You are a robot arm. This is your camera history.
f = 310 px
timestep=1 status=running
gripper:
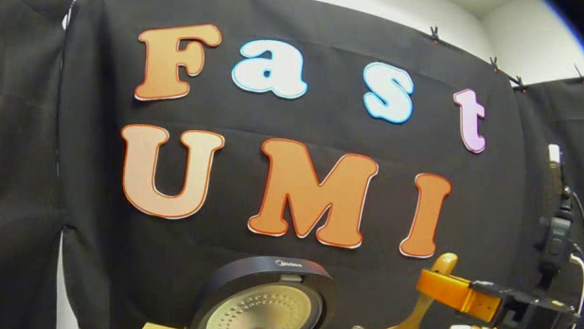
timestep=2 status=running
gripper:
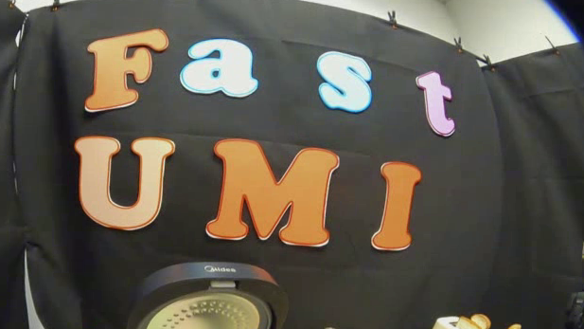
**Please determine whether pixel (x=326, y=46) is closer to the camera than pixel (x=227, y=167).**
nope

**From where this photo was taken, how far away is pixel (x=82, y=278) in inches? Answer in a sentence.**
Along the camera's viewing axis, pixel (x=82, y=278) is 30.6 in out.

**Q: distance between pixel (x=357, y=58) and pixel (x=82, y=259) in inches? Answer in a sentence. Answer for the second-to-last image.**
The distance from pixel (x=357, y=58) to pixel (x=82, y=259) is 50.1 in.

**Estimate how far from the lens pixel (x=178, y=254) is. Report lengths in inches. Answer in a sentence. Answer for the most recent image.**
In camera coordinates, pixel (x=178, y=254) has a depth of 31.4 in.

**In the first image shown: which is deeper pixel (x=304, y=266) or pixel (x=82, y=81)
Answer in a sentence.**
Of the pair pixel (x=304, y=266) and pixel (x=82, y=81), the one farther out is pixel (x=82, y=81).

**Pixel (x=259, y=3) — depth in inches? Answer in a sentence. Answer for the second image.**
The distance from the camera to pixel (x=259, y=3) comes out to 38.2 in.

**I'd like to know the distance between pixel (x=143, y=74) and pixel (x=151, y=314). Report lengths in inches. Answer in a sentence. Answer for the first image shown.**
The 3D distance between pixel (x=143, y=74) and pixel (x=151, y=314) comes to 37.7 in.

